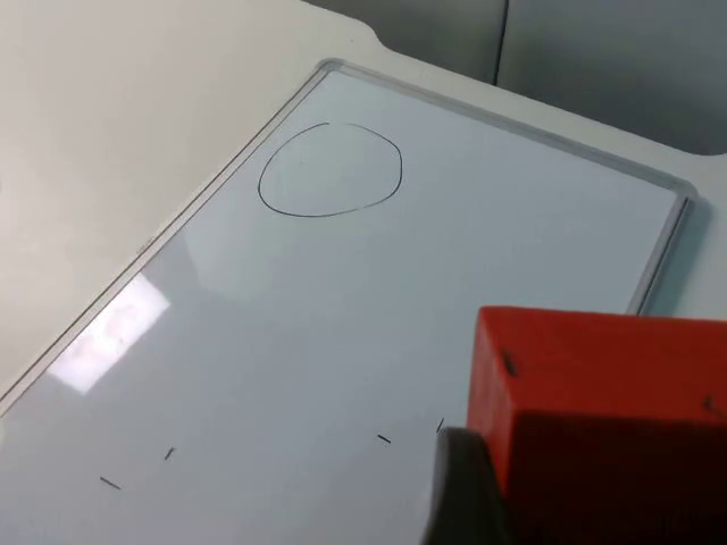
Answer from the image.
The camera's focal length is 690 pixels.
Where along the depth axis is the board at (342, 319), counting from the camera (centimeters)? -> 54.7 cm
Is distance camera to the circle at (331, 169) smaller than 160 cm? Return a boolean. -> true
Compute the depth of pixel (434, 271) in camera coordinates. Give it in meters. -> 0.574 m
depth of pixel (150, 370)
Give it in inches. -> 20.7 in
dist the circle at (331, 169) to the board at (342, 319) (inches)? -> 6.6 in
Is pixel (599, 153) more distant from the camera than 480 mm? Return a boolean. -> true
